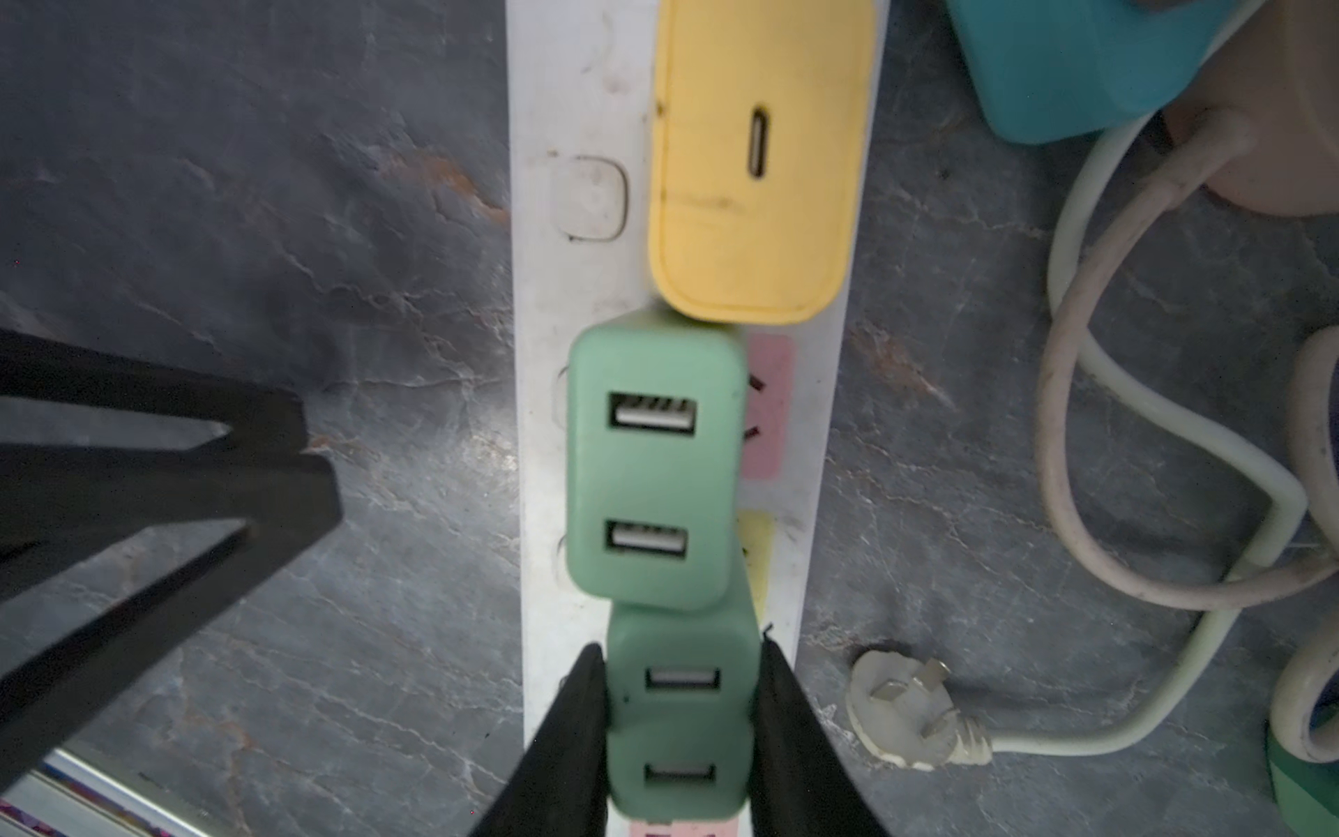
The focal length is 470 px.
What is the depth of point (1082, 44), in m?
0.097
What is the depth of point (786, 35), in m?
0.060
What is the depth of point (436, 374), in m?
0.142
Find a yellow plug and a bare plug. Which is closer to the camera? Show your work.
Yellow plug: at (754, 158), depth ≈ 6.3 cm
Bare plug: at (897, 709), depth ≈ 16.1 cm
Depths: 6.3 < 16.1
Answer: yellow plug
